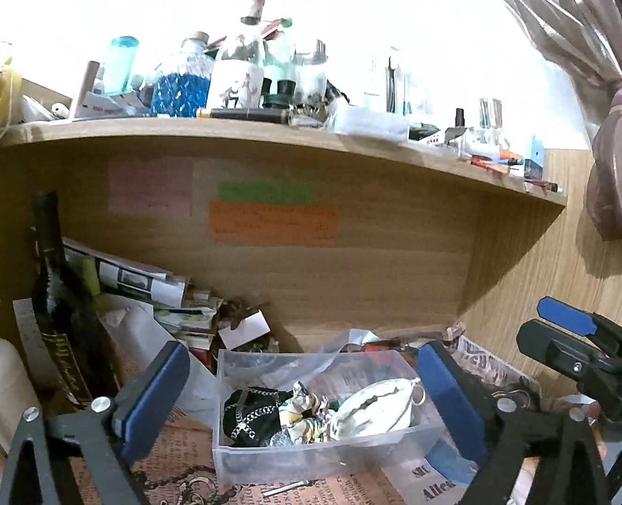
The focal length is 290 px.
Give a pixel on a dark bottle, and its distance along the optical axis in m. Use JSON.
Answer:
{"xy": [61, 308], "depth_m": 0.192}

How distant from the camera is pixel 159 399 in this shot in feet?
0.242

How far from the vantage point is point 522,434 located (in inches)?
1.96

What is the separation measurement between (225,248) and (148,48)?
0.388 m

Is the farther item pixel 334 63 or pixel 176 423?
pixel 334 63

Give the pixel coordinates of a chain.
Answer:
[252, 416]

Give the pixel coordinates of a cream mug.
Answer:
(0, 392)

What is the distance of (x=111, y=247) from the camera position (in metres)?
0.392

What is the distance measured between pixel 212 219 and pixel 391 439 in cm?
38.8

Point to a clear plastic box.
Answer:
(229, 457)

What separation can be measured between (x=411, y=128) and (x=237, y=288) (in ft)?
1.163

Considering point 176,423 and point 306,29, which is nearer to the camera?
point 176,423

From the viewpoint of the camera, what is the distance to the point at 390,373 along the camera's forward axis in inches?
16.20

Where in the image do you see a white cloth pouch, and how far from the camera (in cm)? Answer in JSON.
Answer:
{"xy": [374, 408], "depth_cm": 26.9}

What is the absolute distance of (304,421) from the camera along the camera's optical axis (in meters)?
0.249

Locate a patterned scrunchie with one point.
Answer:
(304, 418)

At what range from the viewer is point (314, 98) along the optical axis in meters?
0.269

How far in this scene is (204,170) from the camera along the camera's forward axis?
407mm

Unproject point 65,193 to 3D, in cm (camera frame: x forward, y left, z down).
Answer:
(33.8, 40.3, -10.2)

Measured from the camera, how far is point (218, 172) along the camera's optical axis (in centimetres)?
41.4

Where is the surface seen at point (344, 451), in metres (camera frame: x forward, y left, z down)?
(0.228, -0.033, 0.191)

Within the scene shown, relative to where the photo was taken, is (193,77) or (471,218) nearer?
(193,77)

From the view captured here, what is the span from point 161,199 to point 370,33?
1.472 ft
